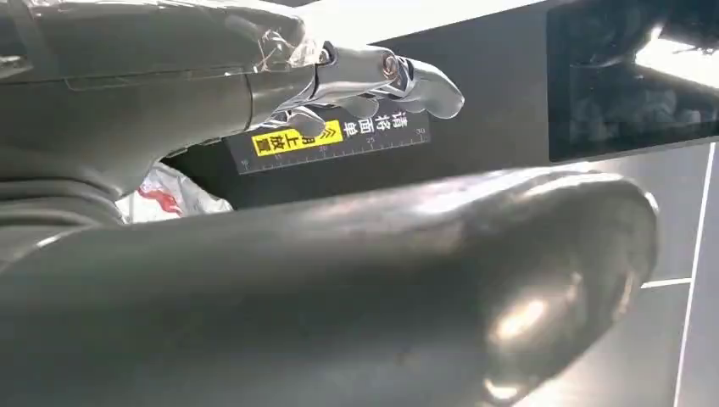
At what distance from the camera does the spot at pixel (315,143) appear? Answer: approx. 0.380 m
What is the direct line distance between the spot at pixel (408,171) and the spot at pixel (385,173)? Answer: approx. 0.024 m
Say the depth of the spot at pixel (408,171). Answer: approx. 0.375 m
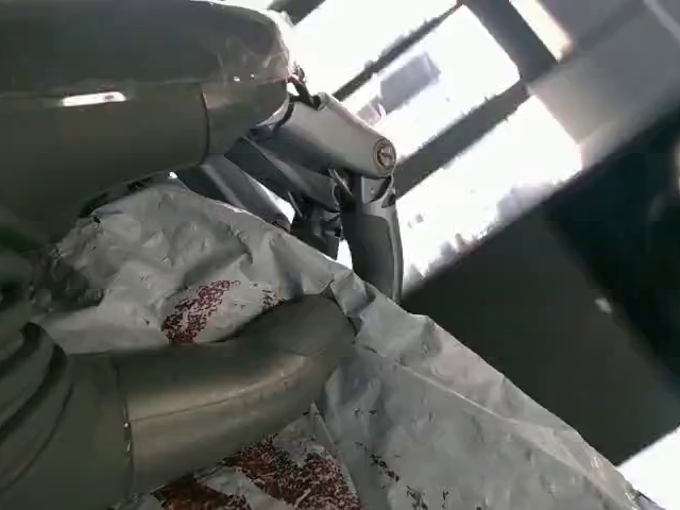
At what distance from the camera does the spot at pixel (624,422) appear? Answer: approx. 0.238 m
What is the direct line distance between the spot at pixel (668,223) and the spot at pixel (624,422)? Answer: approx. 0.109 m
Say the depth of the spot at pixel (614,420). Answer: approx. 0.239 m
